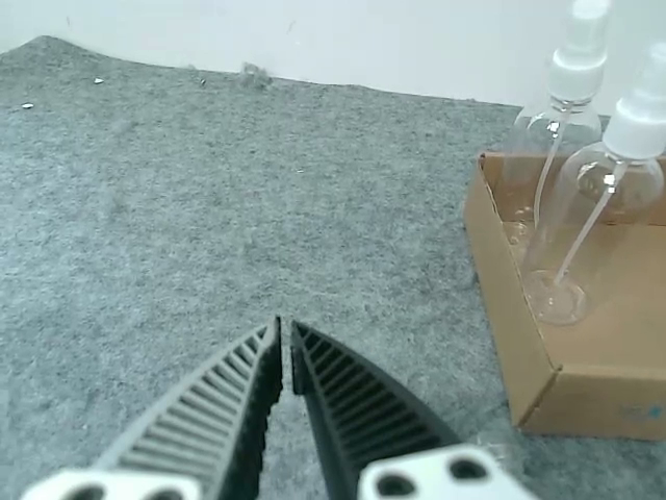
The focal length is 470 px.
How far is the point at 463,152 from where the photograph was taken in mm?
444

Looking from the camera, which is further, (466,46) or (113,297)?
(466,46)

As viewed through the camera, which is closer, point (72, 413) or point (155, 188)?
point (72, 413)

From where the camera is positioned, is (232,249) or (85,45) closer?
(232,249)

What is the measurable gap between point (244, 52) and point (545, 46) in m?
0.32

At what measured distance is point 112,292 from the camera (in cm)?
32.8

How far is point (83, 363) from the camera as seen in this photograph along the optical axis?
289 mm

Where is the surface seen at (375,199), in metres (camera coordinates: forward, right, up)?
(0.399, 0.038, 0.046)

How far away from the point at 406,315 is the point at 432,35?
1.045 feet

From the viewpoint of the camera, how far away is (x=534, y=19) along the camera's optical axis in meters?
0.46

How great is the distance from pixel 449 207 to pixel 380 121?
0.14 m

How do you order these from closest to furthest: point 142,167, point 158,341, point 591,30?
point 591,30 → point 158,341 → point 142,167

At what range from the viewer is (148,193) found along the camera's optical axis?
40.1 centimetres

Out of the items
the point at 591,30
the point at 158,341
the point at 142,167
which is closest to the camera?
the point at 591,30

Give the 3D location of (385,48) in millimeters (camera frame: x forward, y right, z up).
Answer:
(504, 58, 219)

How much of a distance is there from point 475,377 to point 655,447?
0.309 feet

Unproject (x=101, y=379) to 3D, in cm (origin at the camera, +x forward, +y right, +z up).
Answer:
(28.2, -13.7, -7.5)

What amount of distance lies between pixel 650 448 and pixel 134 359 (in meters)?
0.29

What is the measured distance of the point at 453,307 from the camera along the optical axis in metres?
0.32

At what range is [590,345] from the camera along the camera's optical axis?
294mm

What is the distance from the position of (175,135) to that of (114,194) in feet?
0.30

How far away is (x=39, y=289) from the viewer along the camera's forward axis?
329 mm

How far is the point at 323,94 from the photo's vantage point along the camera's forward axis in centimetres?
50.3
